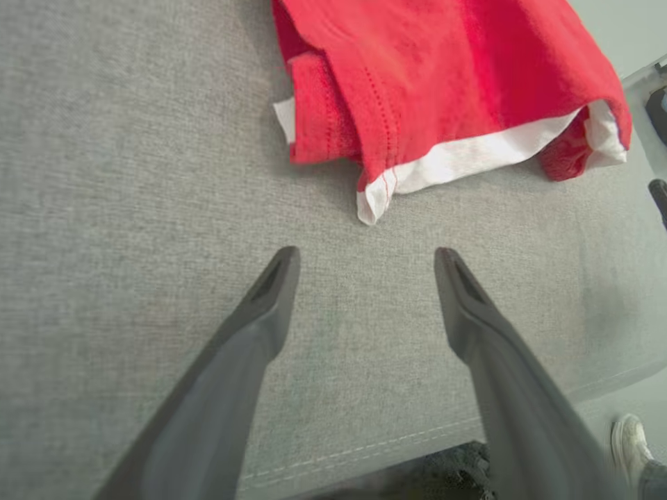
- Tell me the distance between the garment at (440, 82) and point (159, 192). (Unit: inches)
- Around 4.7 inches
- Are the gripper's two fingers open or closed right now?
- The gripper's two fingers are open, with a gap between them.
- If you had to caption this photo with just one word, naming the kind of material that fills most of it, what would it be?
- Fabric
- Determine whether point (465, 133) or point (159, 192) is closer to the camera.
- Point (159, 192)
- Please report the distance between the lens and the garment at (440, 82). (Unit: inches)
- Around 5.5 inches
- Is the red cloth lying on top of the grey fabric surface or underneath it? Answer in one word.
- Top
- Give me the depth of point (363, 263). (Unit: inches)
- Around 6.0 inches
